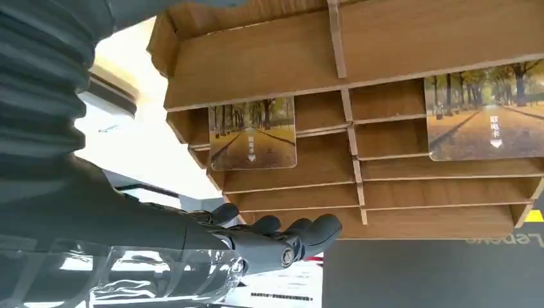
Between pixel 517,242 and pixel 296,273, the one more in the foreground is pixel 517,242.
The range from the camera to pixel 400,255 is 29.2 cm.
The estimated depth of pixel 158,105 from the camera is 30.6 cm.
From the lens, pixel 393,295 is about 28.0 cm away.
Pixel 411,273 is at a depth of 28.2 cm.
The estimated depth of pixel 284,106 from the camera is 13.8 cm.
